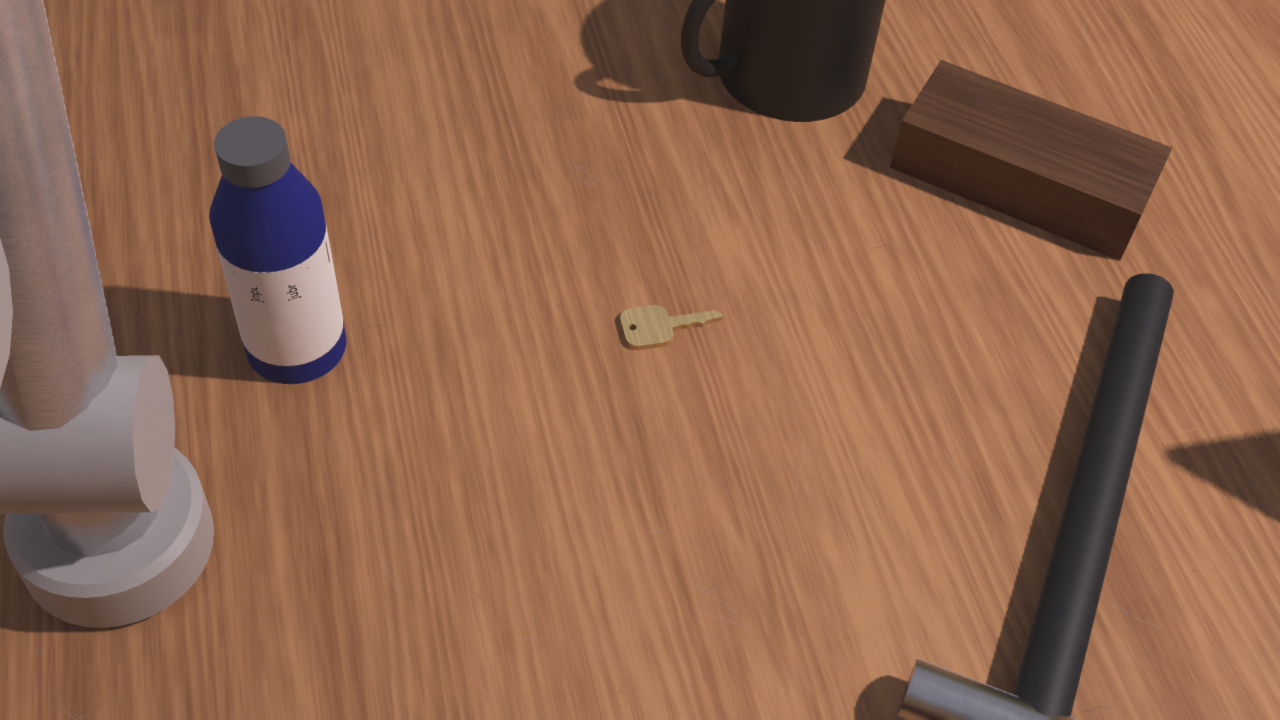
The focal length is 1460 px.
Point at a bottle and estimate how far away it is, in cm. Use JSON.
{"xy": [275, 255], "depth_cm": 64.2}
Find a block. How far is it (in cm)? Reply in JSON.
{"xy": [1029, 158], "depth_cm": 78.4}
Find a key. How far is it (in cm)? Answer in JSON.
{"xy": [658, 325], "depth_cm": 74.4}
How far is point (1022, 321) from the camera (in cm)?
76.2
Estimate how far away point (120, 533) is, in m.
0.609
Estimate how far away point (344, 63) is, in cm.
85.8
